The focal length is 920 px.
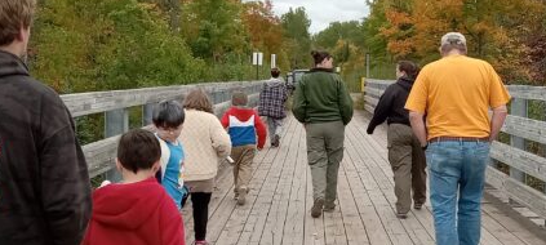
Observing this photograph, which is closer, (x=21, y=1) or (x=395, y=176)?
(x=21, y=1)

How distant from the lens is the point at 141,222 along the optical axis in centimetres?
349

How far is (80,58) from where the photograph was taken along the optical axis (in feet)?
102

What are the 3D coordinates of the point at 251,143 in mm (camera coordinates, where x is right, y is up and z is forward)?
(-253, -249, 10739)

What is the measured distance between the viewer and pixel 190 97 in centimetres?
779

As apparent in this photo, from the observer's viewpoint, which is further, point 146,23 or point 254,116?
point 146,23

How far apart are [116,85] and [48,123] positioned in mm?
24001

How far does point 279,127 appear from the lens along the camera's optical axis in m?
20.3

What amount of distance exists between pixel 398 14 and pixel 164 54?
12175 mm

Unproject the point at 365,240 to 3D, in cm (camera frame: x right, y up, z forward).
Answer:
(82, -104, 805)

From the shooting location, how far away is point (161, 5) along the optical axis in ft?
198

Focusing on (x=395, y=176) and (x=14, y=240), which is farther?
(x=395, y=176)

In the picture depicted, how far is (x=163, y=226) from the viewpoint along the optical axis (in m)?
3.48

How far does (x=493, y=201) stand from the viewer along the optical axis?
10228 millimetres

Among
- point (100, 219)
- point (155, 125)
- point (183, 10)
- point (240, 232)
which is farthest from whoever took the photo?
point (183, 10)

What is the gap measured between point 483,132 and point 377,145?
1231 centimetres

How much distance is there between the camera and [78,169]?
282 centimetres

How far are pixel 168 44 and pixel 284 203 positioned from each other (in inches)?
641

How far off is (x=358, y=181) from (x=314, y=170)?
295 cm

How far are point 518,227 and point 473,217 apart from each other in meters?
2.28

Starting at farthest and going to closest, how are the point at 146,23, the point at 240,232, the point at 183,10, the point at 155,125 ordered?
the point at 183,10, the point at 146,23, the point at 240,232, the point at 155,125

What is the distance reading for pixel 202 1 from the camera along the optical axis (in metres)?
61.0

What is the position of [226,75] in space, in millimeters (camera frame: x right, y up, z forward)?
(-1774, 1807, 35477)
